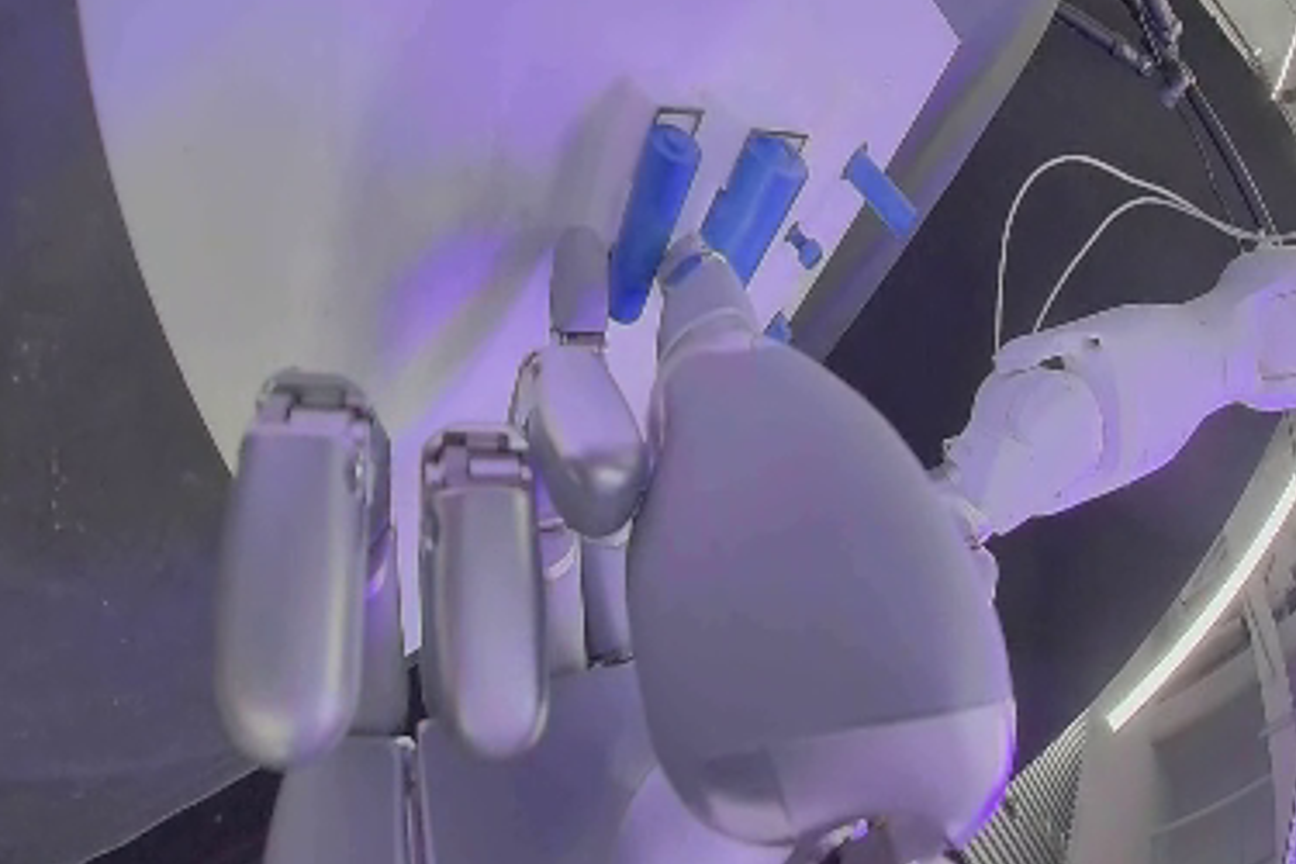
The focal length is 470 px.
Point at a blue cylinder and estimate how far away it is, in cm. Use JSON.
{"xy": [768, 171], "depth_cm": 13.3}
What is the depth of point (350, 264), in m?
0.089
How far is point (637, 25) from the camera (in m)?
0.101
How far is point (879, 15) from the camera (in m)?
0.164
